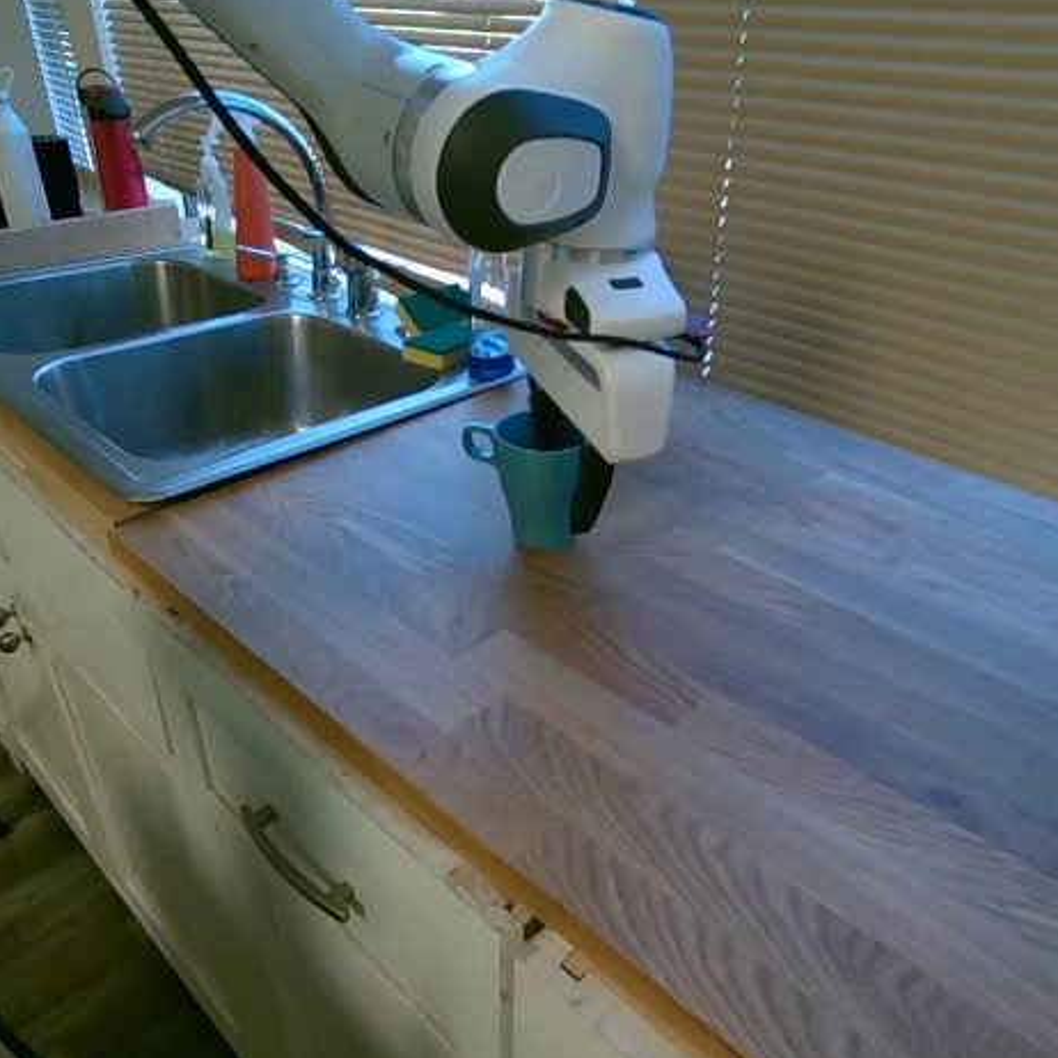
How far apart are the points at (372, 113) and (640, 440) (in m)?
0.246
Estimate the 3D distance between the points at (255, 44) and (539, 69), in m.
0.152
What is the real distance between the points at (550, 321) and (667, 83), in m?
0.156
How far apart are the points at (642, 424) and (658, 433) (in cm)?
1.5
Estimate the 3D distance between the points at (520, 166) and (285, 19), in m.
0.150
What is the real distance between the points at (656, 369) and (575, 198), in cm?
11.3
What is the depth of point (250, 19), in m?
0.468
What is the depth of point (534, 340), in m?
0.664
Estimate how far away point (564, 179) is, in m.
0.485
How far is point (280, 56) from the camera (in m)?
0.490
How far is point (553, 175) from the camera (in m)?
0.481
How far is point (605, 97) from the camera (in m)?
0.495
